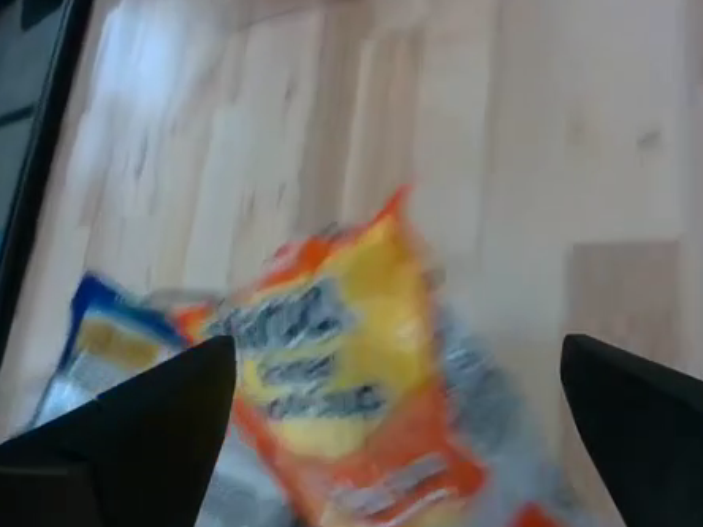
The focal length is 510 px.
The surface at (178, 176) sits 0.407 meters from the camera.
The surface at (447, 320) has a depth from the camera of 0.275 meters.
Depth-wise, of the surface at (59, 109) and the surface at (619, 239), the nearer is the surface at (619, 239).
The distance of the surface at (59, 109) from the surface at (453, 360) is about 0.485 meters.
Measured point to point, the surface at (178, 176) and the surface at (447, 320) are 0.251 meters apart.
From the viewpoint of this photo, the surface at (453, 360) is 0.267 meters away.
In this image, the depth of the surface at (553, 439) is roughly 0.236 meters.
